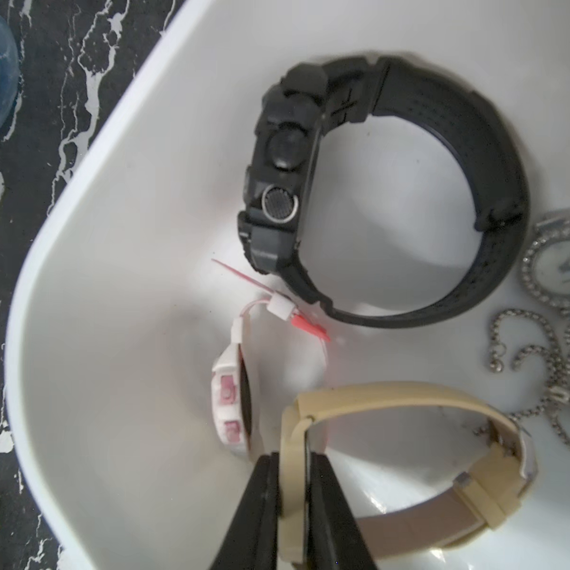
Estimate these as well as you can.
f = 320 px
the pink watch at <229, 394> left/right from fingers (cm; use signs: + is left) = 2
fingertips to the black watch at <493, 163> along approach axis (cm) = 4
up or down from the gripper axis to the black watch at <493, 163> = up
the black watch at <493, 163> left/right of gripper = right
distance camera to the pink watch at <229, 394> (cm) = 10
